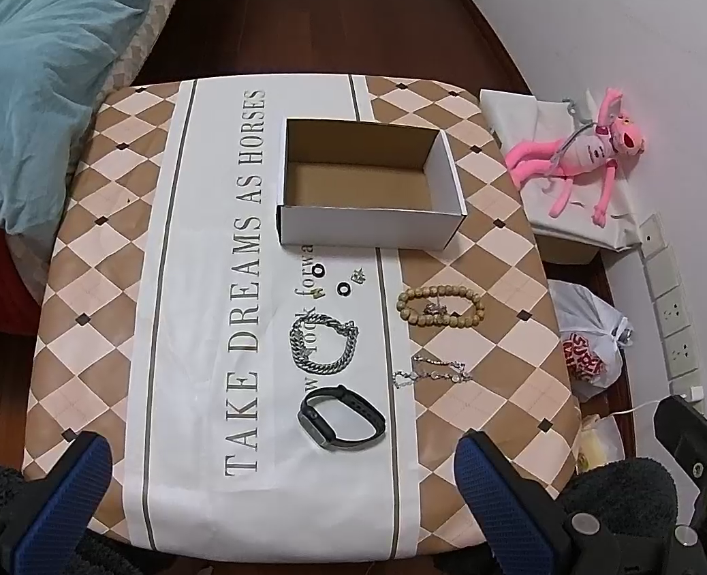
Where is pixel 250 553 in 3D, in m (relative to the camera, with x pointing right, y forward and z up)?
(-0.084, 0.310, -0.237)

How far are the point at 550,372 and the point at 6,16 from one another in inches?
40.16

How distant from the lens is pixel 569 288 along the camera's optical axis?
855 mm

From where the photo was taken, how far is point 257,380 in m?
0.365

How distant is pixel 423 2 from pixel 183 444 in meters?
1.971

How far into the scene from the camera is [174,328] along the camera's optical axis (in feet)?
1.220

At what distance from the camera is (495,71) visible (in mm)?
1394

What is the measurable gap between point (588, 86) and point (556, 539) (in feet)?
4.016

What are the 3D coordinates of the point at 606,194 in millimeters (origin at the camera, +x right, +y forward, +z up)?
(600, 833, 221)

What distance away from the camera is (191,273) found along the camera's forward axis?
0.398m

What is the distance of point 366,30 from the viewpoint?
1.384m

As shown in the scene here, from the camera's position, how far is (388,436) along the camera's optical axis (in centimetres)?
36.3

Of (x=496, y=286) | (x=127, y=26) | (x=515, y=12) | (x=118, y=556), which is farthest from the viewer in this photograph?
(x=515, y=12)

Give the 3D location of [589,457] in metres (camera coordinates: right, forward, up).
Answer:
(0.521, 0.738, -0.342)

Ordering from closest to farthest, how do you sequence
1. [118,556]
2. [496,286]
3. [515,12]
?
[118,556] < [496,286] < [515,12]

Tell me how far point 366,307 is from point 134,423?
24.9 centimetres

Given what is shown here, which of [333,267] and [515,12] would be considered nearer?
[333,267]

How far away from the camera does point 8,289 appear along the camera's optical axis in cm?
45.7

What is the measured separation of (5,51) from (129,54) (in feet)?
0.880

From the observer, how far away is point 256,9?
137.5 cm

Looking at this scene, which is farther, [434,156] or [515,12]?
[515,12]

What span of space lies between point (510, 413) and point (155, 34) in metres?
0.858

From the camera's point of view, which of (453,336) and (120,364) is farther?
(453,336)
